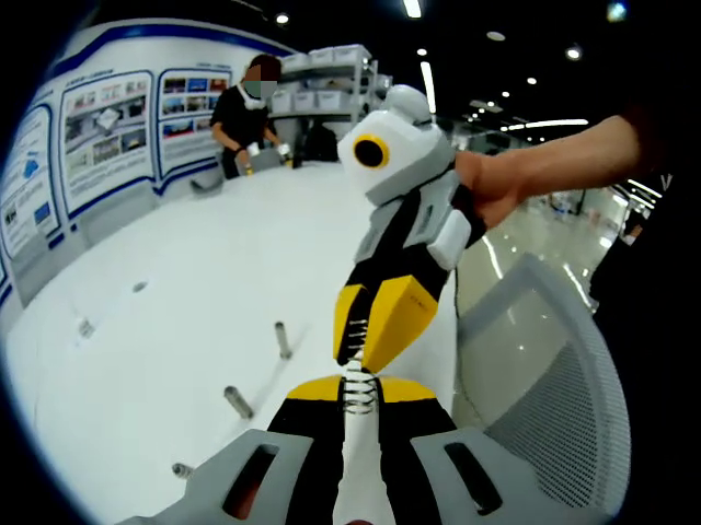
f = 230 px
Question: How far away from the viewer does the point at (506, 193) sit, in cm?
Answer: 17.5 cm.

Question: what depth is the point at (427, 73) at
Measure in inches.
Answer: 148.8 in.

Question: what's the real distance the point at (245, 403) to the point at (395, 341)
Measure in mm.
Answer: 188 mm.

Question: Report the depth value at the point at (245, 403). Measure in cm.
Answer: 19.1 cm.

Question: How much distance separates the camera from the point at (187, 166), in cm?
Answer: 174.8 cm.

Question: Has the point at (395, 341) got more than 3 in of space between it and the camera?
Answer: Yes.

